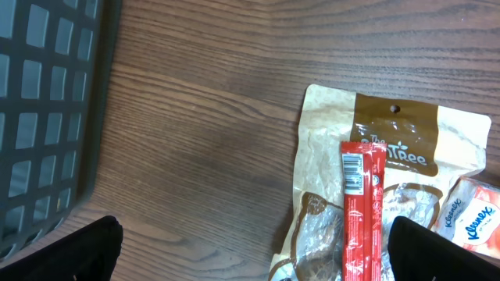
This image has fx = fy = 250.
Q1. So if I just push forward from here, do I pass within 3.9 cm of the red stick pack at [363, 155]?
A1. nope

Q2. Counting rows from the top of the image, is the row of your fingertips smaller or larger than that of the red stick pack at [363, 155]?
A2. The row number is larger for the fingertips.

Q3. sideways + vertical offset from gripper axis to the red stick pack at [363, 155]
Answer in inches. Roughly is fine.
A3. It's 4 in right and 1 in down.

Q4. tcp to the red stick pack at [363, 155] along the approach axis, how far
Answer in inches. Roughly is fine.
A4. 4 in from the fingertips.

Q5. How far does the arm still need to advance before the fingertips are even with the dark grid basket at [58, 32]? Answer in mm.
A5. Approx. 131 mm.

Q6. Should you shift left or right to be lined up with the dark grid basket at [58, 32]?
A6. Looks like left.

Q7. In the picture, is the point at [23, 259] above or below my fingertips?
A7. In the picture, the point at [23, 259] is below the fingertips.

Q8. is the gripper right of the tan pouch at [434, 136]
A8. nope

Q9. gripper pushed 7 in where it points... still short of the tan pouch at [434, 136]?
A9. nope

